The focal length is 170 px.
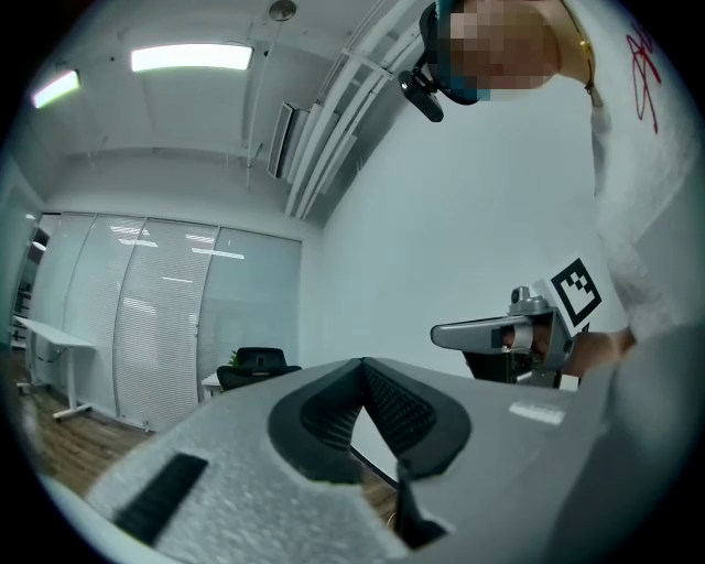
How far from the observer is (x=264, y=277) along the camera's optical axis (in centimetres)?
183.8

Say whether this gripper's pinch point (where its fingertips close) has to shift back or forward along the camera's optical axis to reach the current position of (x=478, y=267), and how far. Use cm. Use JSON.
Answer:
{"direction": "forward", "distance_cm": 43.1}

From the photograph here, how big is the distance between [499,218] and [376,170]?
1.144 metres

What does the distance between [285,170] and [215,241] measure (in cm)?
120.1

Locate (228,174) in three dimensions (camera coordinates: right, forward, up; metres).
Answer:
(-1.886, 1.861, 1.578)

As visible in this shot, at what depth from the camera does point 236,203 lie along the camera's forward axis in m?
1.847

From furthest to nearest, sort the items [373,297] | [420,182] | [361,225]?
[361,225], [373,297], [420,182]

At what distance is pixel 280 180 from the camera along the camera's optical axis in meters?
2.290

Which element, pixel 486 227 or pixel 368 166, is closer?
pixel 486 227

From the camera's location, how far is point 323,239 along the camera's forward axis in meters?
2.302

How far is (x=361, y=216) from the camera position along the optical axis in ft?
4.568

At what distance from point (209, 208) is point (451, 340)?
8.757 feet

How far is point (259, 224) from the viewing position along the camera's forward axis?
1.953 metres

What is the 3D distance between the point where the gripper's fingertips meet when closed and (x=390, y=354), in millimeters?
878

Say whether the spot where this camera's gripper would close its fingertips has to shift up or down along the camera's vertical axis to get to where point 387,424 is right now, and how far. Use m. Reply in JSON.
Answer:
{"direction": "down", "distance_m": 0.029}

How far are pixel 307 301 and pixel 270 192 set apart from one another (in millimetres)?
1729

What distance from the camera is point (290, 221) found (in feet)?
7.200

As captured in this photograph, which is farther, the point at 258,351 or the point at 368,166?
the point at 368,166

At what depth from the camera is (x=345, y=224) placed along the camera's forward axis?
1683 mm

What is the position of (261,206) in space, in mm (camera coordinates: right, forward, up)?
(-1312, 2030, 1037)

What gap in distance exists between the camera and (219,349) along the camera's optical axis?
136.4 centimetres

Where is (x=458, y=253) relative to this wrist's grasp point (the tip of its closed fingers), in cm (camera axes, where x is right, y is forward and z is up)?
(41.8, 50.8, 16.4)

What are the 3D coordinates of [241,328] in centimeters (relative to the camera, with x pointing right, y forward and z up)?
(-122.4, 154.9, -52.1)

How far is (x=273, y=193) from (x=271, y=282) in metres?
1.389

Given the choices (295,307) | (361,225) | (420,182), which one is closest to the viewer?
(420,182)

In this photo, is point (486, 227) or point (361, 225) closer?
point (486, 227)

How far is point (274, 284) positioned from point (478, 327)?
204.7cm
